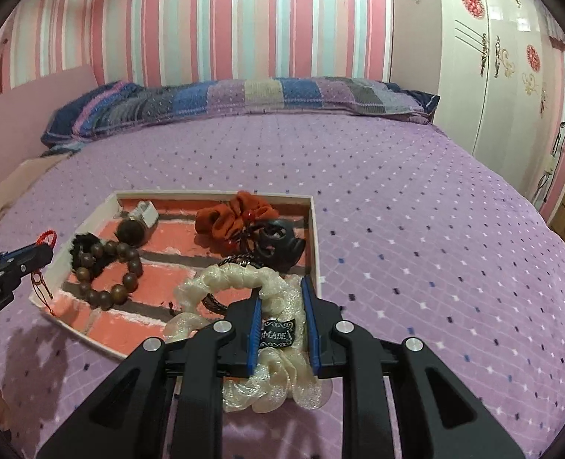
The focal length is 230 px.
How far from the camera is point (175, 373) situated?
61mm

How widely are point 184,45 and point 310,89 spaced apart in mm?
1046

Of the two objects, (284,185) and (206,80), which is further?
(206,80)

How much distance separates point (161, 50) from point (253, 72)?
717 millimetres

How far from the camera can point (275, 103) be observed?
0.866 m

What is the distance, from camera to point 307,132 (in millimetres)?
648

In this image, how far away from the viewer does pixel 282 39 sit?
114.0 cm

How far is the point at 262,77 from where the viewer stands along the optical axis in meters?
1.312

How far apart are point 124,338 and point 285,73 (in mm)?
1634

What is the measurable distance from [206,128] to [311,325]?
80.4 cm

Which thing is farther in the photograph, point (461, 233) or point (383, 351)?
point (461, 233)

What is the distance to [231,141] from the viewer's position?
1.910 ft

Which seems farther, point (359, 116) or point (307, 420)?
point (359, 116)

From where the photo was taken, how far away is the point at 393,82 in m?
1.245

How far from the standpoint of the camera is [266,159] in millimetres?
479

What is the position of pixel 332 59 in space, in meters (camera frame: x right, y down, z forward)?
(0.352, -1.164, 1.234)

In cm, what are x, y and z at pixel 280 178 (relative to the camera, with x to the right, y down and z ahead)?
(-0.4, -9.4, 41.4)
